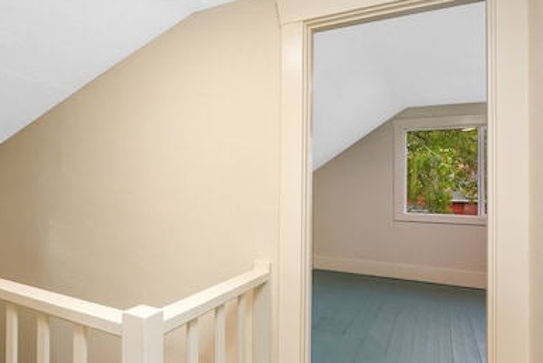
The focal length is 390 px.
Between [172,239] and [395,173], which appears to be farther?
[395,173]

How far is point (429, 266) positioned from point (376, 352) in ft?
7.54

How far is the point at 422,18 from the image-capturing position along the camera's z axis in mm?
2530

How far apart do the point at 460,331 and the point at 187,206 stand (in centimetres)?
233

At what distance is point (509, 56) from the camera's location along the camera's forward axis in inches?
59.1

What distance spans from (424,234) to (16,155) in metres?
4.27

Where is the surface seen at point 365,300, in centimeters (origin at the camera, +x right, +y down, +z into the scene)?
(83, 111, 386)

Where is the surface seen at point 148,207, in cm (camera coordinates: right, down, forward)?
(-72, 15, 218)

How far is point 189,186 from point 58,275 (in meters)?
1.40

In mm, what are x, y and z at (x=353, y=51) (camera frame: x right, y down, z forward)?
(538, -897, 2818)

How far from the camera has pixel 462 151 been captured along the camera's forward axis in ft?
16.0

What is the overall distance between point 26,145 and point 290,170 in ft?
7.43

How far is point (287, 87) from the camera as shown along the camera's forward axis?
1791 millimetres

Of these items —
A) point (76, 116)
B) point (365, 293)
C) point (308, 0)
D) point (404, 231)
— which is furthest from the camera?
point (404, 231)

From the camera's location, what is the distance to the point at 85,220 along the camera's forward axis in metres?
2.47

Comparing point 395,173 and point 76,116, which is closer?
point 76,116

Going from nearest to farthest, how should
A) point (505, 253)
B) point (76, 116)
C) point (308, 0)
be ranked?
point (505, 253)
point (308, 0)
point (76, 116)

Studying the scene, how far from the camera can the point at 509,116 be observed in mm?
1497

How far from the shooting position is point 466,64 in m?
3.35

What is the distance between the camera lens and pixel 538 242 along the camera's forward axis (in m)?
1.37

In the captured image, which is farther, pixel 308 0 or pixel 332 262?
pixel 332 262

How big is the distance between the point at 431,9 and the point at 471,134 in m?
3.50

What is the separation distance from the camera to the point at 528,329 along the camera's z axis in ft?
4.82
